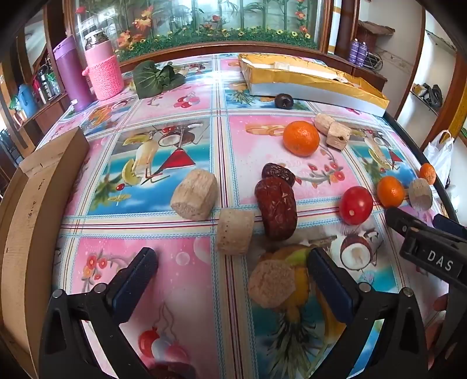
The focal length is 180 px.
(1) Turn the photo upside down with a half-turn. Is the tomato seen at (x=355, y=207) then to the left or right of the dark red date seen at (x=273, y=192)?
[1] right
[2] left
Solution: 2
(2) Someone told to hand over the right one of the dark red date and the tomato seen at (x=355, y=207), as seen in this photo, gives the dark red date. Was that wrong?
[1] yes
[2] no
Solution: 1
